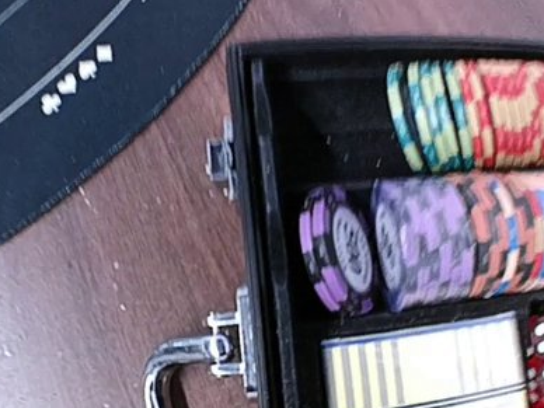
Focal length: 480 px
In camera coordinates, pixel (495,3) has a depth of 8in.
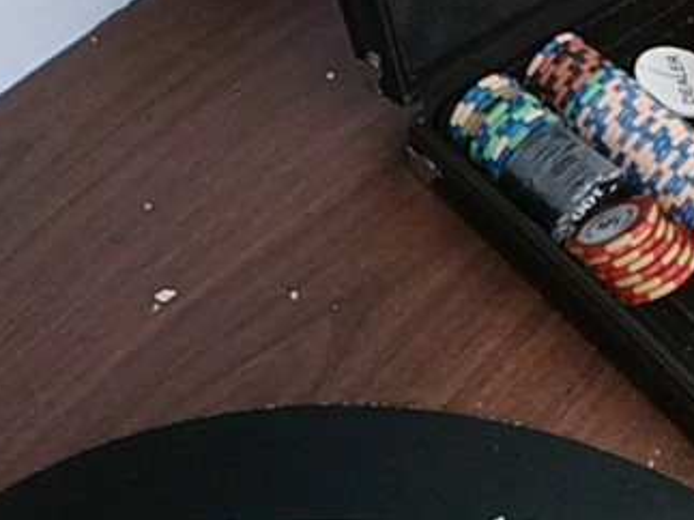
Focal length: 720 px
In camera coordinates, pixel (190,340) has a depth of 11in.
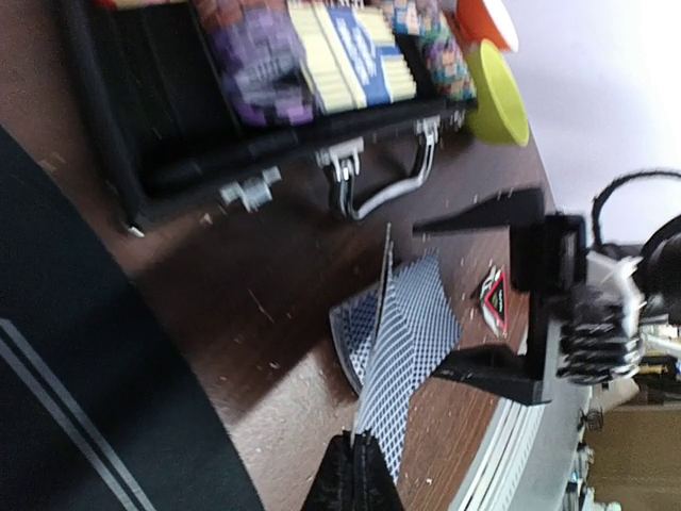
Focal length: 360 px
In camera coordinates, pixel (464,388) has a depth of 11in.
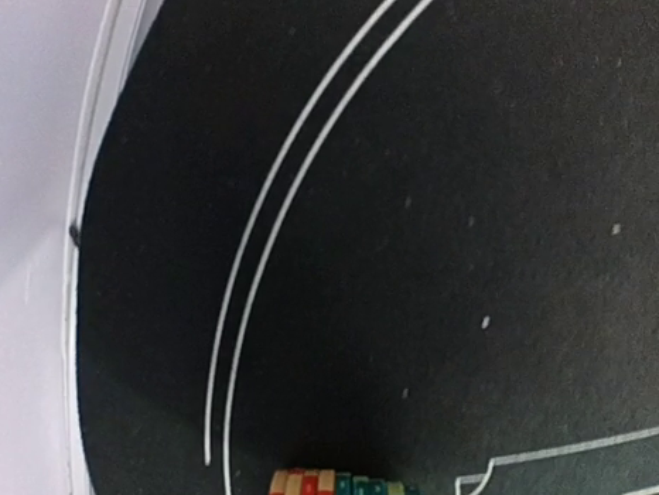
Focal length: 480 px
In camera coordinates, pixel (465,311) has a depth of 4in.
